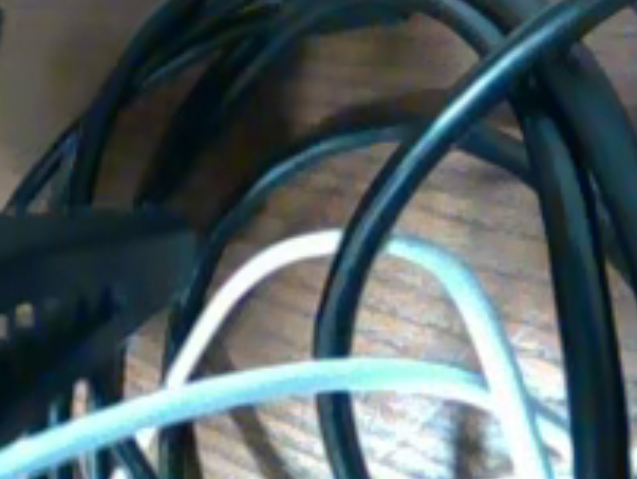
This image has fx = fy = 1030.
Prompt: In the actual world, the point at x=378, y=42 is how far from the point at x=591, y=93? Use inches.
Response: My estimate is 2.3 inches.

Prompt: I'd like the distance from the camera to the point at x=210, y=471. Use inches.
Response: About 7.2 inches.

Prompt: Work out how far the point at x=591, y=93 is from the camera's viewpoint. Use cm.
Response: 11.6 centimetres from the camera.

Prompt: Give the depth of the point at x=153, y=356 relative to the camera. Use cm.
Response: It's 19.2 centimetres away.

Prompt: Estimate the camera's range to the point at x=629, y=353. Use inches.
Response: Roughly 5.7 inches.

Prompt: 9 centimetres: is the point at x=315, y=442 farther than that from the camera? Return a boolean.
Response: true

